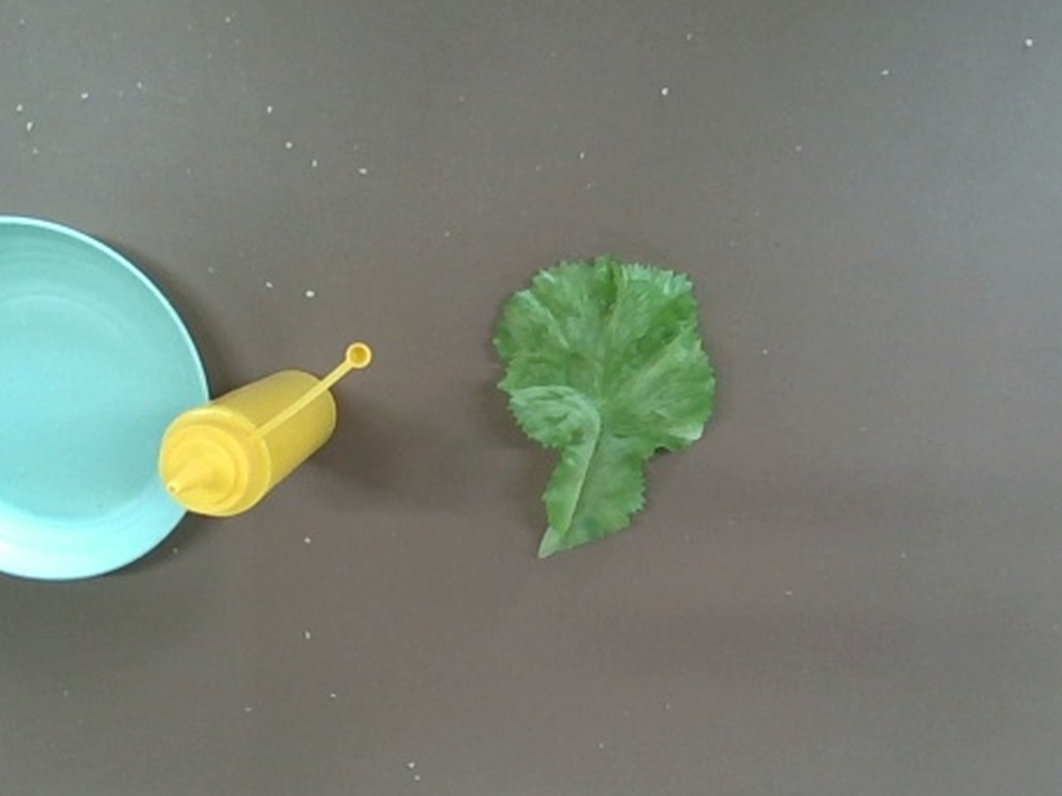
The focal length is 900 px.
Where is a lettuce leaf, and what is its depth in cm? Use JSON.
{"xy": [605, 389], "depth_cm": 49.3}
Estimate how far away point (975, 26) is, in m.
0.453
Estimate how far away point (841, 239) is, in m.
0.482
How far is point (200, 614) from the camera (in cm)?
54.4
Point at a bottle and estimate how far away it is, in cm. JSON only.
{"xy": [253, 440], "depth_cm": 36.9}
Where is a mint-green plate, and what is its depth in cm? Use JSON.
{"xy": [3, 399], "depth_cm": 50.5}
